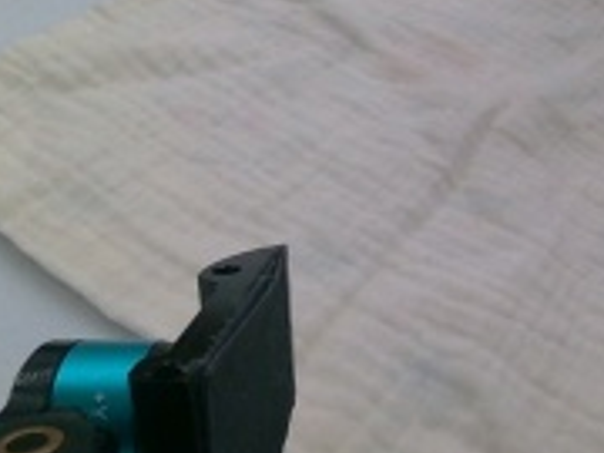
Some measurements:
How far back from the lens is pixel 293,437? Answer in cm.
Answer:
Approximately 17.8 cm.
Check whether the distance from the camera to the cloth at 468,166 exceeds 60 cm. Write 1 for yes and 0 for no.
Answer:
0
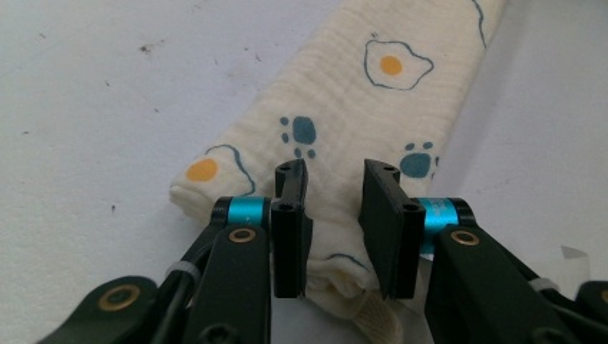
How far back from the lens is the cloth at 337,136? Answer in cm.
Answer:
Approximately 12.4 cm.
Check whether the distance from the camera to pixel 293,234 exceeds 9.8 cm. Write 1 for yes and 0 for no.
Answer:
0
